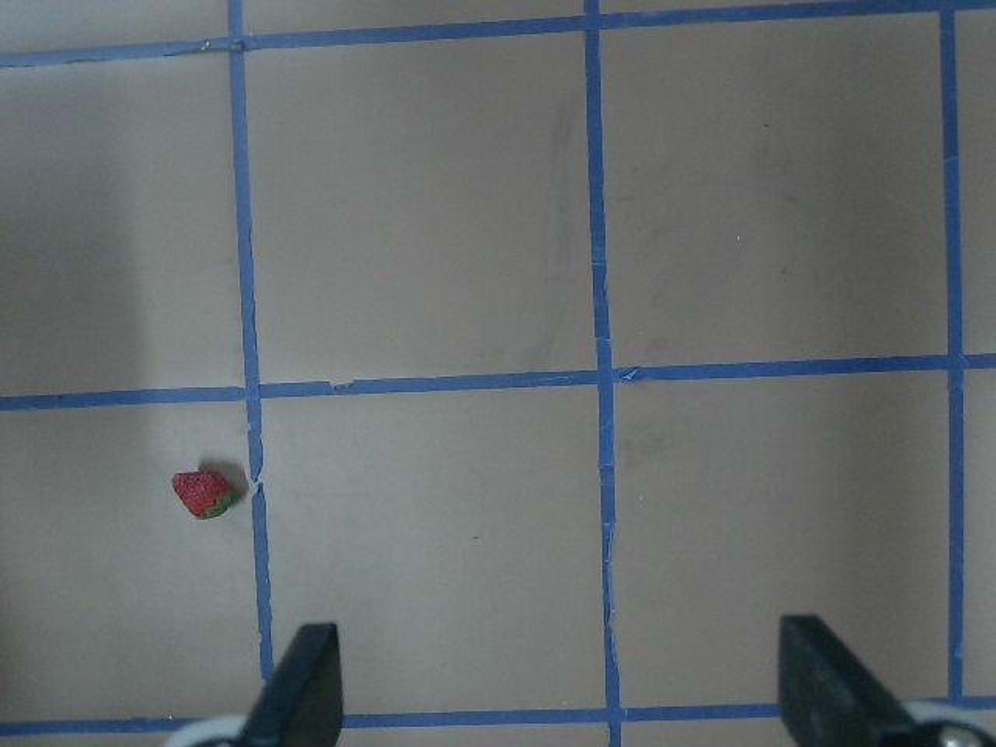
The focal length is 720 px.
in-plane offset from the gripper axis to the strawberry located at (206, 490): Left 0.21 m; down 0.05 m.
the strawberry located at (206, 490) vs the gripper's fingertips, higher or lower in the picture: Higher.
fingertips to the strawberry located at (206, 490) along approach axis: 0.31 m.
